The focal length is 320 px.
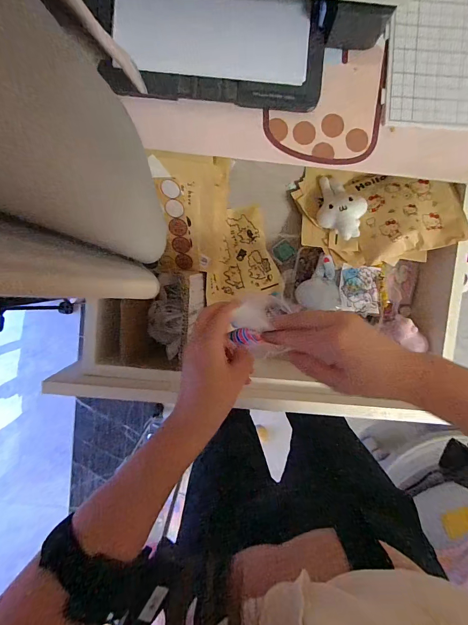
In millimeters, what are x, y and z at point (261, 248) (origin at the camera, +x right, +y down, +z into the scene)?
(46, -106, 512)

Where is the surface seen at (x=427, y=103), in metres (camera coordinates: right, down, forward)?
(0.228, -0.247, 0.347)

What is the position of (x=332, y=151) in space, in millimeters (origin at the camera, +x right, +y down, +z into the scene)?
(119, -195, 365)

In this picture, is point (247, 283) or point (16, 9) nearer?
point (16, 9)

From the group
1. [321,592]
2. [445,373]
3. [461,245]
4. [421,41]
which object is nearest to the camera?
[321,592]

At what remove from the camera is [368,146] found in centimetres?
36.3

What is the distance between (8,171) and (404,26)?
1.448 feet

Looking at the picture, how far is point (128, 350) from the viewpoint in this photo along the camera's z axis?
0.471 m

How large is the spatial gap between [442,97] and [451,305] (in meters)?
0.268

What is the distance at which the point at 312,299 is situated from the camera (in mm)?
492

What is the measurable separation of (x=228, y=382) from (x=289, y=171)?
38.1cm

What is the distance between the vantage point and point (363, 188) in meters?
0.479

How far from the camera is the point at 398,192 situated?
0.448 meters

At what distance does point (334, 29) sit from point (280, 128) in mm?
119

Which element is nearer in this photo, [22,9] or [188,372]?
[22,9]

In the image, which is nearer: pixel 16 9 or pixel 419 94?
pixel 16 9

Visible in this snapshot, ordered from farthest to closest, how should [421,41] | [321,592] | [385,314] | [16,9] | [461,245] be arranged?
[385,314], [461,245], [421,41], [321,592], [16,9]

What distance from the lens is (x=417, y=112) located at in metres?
0.349

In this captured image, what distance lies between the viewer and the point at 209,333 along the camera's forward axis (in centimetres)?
31.4

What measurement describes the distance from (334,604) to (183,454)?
147mm

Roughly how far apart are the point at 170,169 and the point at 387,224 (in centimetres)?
31.4

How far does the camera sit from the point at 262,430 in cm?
125.7

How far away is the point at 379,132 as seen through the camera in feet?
1.180
